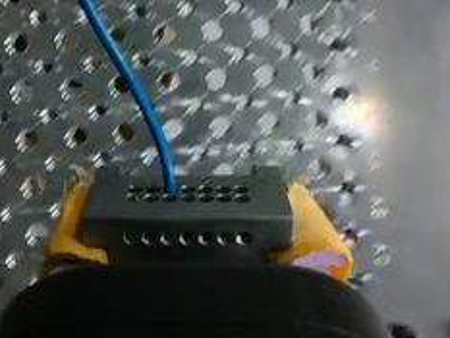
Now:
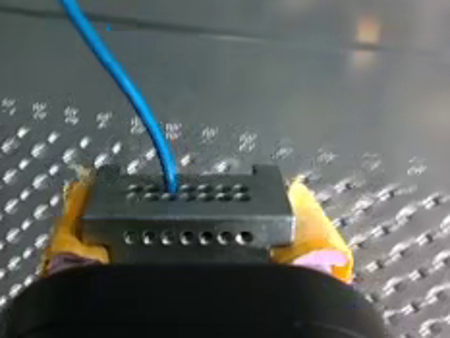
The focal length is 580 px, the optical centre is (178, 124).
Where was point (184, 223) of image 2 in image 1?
moved
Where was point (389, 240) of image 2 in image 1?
out of view
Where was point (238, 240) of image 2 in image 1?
moved
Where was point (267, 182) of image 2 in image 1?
on the gripper
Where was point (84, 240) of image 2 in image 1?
on the gripper
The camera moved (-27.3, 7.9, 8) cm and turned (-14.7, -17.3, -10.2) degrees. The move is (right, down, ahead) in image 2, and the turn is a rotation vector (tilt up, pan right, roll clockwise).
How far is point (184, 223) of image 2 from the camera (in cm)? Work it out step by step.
In image 1: it moved, so can't triangulate
Depth ≈ 11.2 cm
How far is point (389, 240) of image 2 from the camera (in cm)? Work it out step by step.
In image 1: out of view, so can't triangulate
Depth ≈ 28.7 cm
